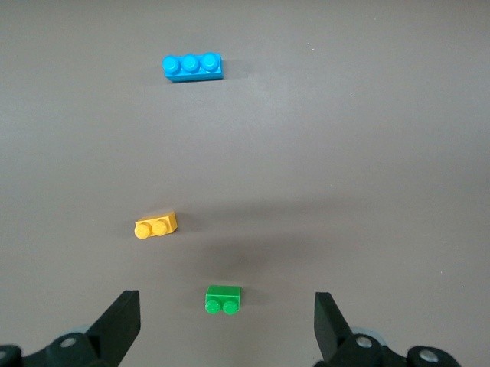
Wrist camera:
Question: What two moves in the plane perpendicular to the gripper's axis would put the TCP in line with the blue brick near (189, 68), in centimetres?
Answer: To line the gripper up with the blue brick near (189, 68) in its own frame, it should move 8.5 centimetres to the left and 22.7 centimetres up.

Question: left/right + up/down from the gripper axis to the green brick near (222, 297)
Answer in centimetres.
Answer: To line the gripper up with the green brick near (222, 297) in its own frame, it should move 3.6 centimetres to the left and 17.4 centimetres down.

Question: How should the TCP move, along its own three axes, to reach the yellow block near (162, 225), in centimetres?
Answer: Using the gripper's own axes, the move from the fingertips to the yellow block near (162, 225) is 13.8 centimetres to the left, 3.5 centimetres down and 35.0 centimetres forward.

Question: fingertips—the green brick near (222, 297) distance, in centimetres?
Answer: The gap between the jaw tips and the green brick near (222, 297) is about 40.4 centimetres.

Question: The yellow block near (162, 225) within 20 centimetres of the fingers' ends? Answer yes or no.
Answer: no

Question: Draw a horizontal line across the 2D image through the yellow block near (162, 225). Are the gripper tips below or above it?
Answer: The gripper tips appear below the yellow block near (162, 225) in the 2D image.

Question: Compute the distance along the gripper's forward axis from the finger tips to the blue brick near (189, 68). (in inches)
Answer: Along the tool axis, the blue brick near (189, 68) sits beyond the tool tip by 13.4 inches.

